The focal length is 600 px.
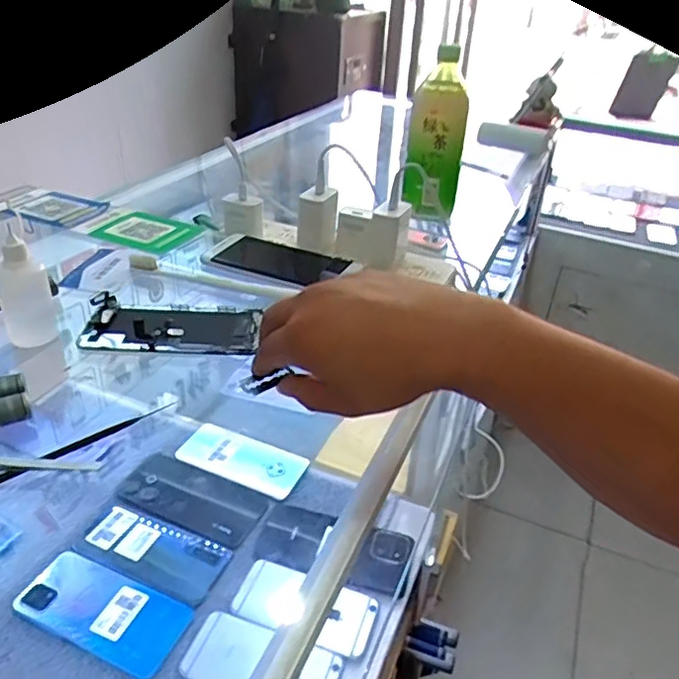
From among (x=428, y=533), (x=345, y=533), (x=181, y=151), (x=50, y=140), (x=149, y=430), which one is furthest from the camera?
(x=181, y=151)

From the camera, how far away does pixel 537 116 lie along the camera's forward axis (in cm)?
119.2

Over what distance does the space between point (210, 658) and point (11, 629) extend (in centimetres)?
18.7

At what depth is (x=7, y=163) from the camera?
173.9cm

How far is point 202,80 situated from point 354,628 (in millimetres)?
2065

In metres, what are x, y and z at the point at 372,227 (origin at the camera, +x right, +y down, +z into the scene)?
(0.033, -0.112, 0.600)

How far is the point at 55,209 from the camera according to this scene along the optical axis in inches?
27.02

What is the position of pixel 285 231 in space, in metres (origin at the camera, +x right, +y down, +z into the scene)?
(-0.062, -0.125, 0.699)

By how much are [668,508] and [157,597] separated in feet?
1.495

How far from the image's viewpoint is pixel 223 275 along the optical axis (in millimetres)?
565

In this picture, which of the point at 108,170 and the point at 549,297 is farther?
the point at 108,170

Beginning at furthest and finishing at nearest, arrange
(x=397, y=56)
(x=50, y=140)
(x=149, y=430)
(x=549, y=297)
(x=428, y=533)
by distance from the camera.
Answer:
(x=397, y=56) > (x=50, y=140) > (x=549, y=297) > (x=149, y=430) > (x=428, y=533)

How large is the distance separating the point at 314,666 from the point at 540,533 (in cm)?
82.1

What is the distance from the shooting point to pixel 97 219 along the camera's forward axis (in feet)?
2.154

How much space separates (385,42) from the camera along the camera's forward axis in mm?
2506

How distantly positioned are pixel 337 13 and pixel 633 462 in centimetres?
212.0

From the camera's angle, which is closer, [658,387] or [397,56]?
[658,387]

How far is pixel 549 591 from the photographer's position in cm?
125.7

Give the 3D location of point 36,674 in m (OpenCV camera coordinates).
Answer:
(-0.261, 0.288, 0.519)

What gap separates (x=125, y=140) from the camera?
75.64 inches

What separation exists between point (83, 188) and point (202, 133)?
1.785ft

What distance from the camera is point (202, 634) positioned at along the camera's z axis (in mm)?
553

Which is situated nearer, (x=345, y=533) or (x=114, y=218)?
(x=345, y=533)
